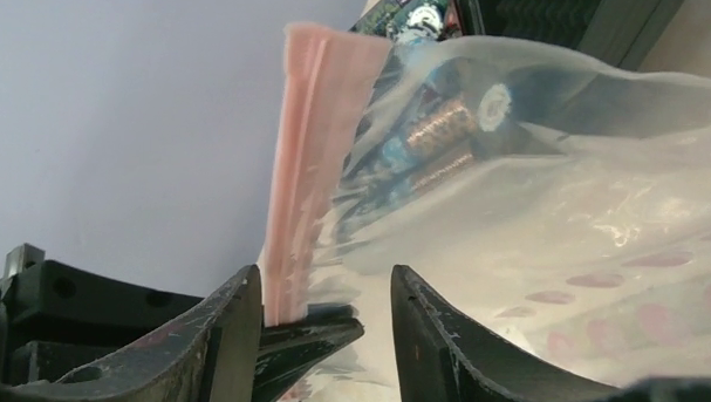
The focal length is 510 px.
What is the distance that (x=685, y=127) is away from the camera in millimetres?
304

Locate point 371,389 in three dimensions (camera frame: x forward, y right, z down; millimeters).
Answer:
(500, 16, 186)

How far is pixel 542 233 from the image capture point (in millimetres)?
310

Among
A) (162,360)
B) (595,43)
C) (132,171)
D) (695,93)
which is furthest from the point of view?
(132,171)

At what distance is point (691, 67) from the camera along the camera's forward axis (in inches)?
14.23

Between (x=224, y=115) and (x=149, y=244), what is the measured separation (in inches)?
8.80

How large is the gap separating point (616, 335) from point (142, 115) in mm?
631

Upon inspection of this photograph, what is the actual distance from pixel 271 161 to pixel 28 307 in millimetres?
672

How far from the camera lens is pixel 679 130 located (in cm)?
30.2

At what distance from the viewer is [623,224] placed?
0.997 ft

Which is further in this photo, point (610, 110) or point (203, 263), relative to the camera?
point (203, 263)

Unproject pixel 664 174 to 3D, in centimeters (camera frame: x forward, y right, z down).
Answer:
(29.9, 18.0, -1.6)

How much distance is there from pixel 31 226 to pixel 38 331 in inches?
23.58

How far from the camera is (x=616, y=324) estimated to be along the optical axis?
12.95 inches

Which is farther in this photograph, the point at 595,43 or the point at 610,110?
the point at 610,110

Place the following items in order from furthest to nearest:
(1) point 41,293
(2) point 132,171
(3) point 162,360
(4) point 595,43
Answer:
1. (2) point 132,171
2. (4) point 595,43
3. (1) point 41,293
4. (3) point 162,360

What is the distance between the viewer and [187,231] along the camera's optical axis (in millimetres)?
774

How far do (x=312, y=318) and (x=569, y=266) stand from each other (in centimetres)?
18.8

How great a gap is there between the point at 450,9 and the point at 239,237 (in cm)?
49.4

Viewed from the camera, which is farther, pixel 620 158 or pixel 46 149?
pixel 46 149

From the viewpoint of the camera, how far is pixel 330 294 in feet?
0.666

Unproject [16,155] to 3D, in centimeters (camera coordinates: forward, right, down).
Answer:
(63.0, -43.4, -5.8)

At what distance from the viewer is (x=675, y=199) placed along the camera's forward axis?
0.299 meters
